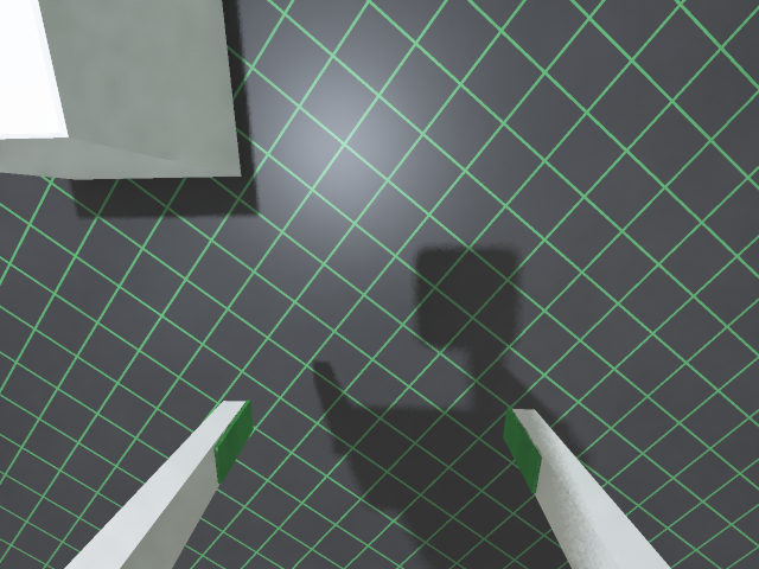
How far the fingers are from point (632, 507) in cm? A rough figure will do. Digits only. 20
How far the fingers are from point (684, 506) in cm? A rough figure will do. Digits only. 22
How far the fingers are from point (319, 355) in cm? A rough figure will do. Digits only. 8
